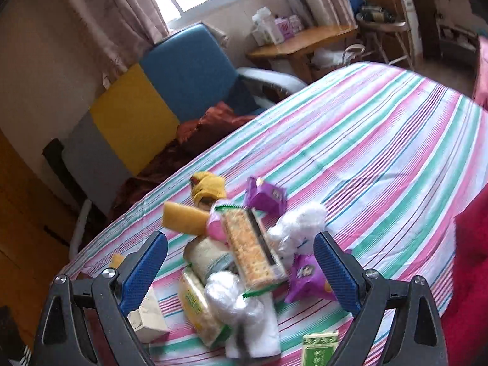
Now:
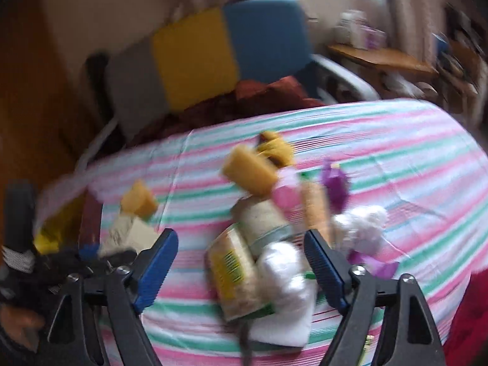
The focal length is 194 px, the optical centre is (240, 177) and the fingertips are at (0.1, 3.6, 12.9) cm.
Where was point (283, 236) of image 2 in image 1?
[225, 265]
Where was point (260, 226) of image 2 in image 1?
[205, 262]
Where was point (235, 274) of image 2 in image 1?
[195, 308]
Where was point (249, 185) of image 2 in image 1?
[187, 230]
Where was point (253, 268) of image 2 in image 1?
[205, 300]
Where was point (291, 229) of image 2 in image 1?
[231, 255]
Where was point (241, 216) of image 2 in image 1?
[190, 258]
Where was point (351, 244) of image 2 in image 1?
[292, 250]
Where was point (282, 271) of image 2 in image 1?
[222, 296]
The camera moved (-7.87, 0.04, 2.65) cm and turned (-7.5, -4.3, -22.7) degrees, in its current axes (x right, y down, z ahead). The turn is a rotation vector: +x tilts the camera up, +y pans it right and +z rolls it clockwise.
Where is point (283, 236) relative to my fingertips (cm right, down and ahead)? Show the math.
Match in image 1: (225, 265)
Lens distortion: too large to triangulate
Estimated depth ≈ 19.2 cm
Right of the camera ≈ 4.6 cm
Down from the camera ≈ 6.2 cm
From the fingertips = (right, down, depth) - fingertips = (4.6, 6.2, 19.2) - (0.1, 3.6, 12.9) = (4.5, 2.6, 6.3) cm
Between the fingers? no
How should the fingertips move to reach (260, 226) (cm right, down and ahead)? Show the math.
Match in image 1: (205, 262)
Lens distortion: too large to triangulate
Estimated depth ≈ 20.1 cm
Right of the camera ≈ 2.2 cm
Down from the camera ≈ 5.2 cm
From the fingertips = (right, down, depth) - fingertips = (2.2, 5.2, 20.1) - (0.1, 3.6, 12.9) = (2.1, 1.6, 7.2) cm
Between the fingers? no
